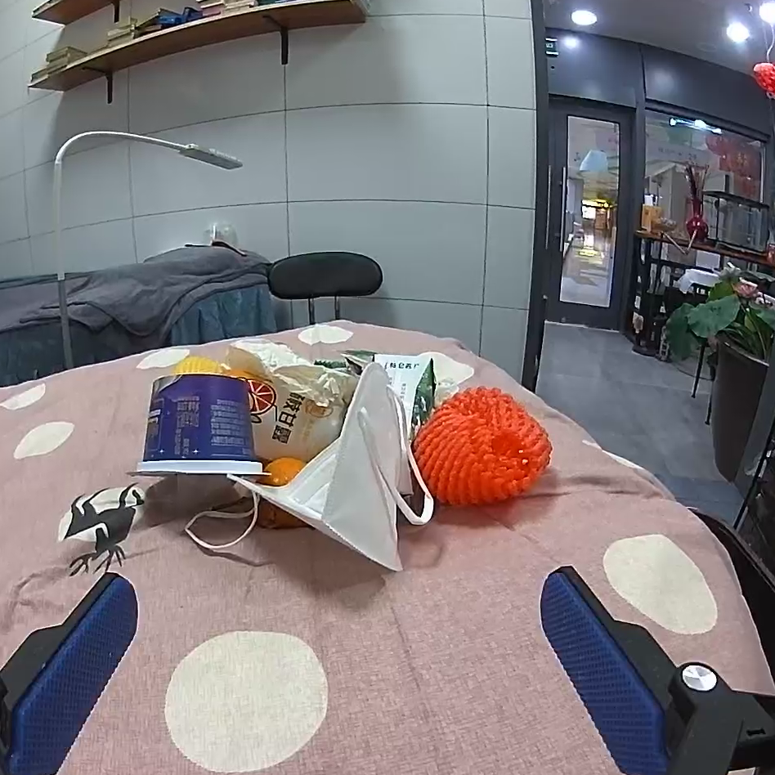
For the dark blue round can, the width is 0.065 metres.
The actual distance between the dark blue round can at (200, 427) and the pink dotted bed cover at (323, 745) is close to 0.190 metres.
